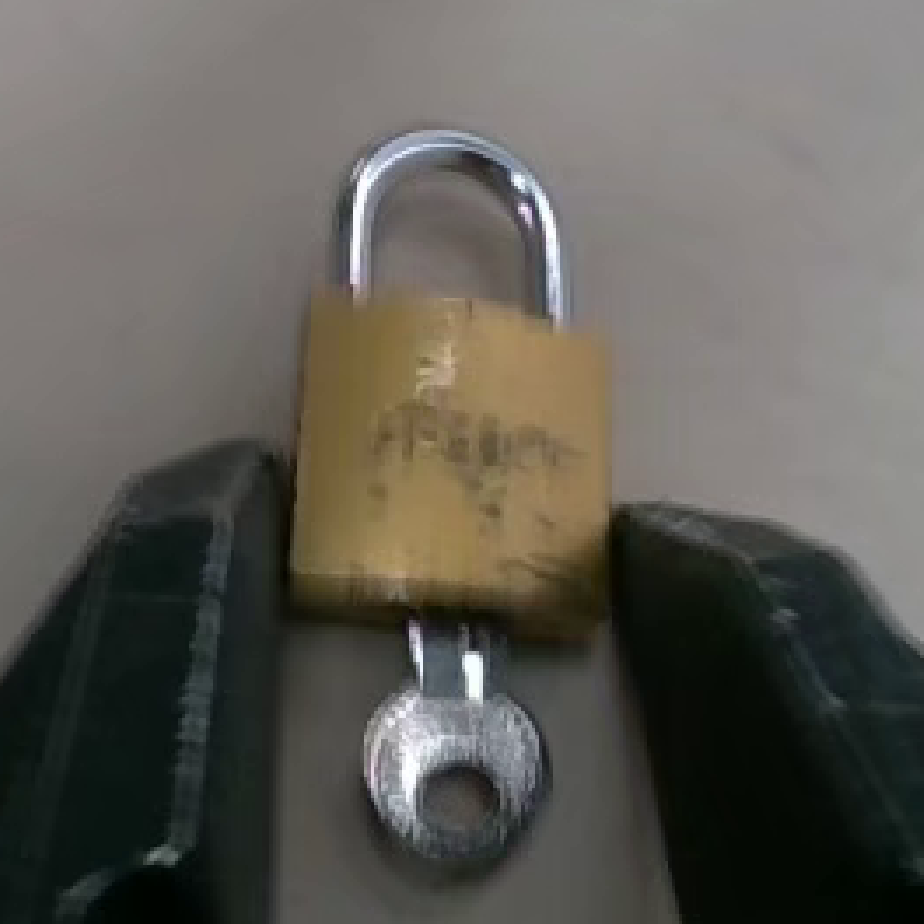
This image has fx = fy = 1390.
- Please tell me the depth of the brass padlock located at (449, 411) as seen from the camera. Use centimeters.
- 10.0 cm
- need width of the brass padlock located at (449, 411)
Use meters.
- 0.023 m
